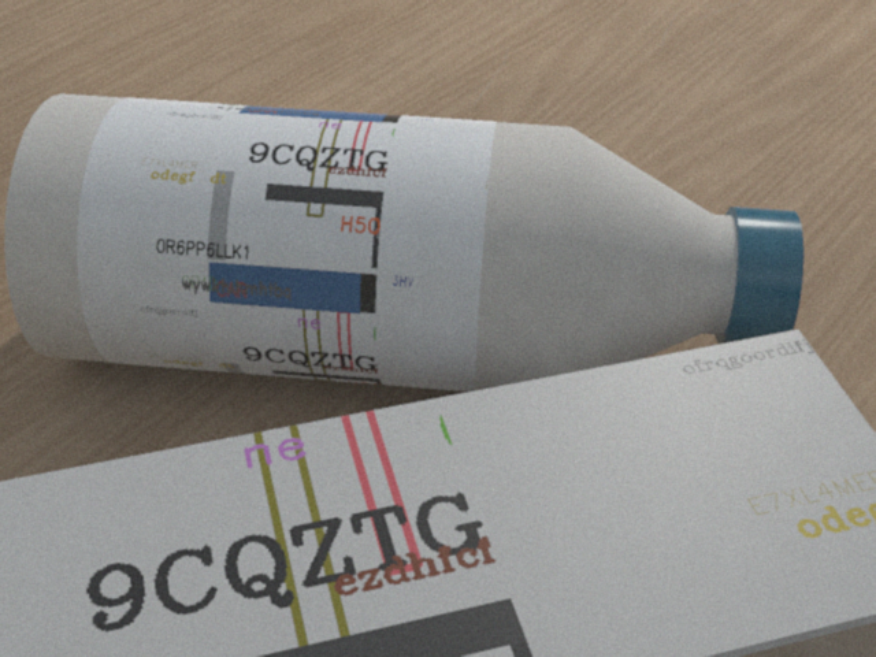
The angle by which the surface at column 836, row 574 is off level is 0°.
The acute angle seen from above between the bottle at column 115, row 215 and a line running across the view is 6°.
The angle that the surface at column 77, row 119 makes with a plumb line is 89°.
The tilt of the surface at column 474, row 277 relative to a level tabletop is 57°.
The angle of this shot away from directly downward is 47°.
